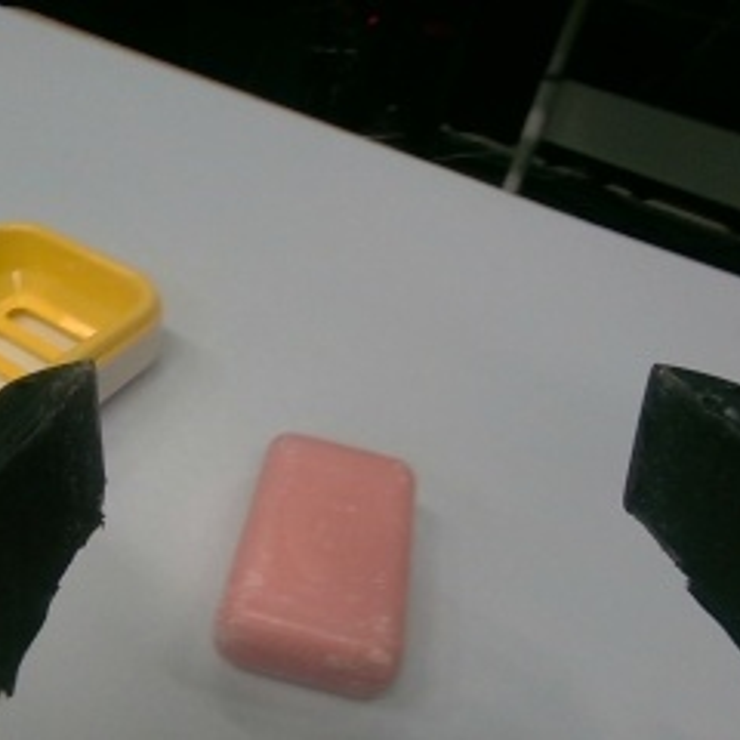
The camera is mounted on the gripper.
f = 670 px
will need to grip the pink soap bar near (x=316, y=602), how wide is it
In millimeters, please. 50
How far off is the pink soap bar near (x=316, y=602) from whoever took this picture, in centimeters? 18
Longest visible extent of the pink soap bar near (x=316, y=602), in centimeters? 7
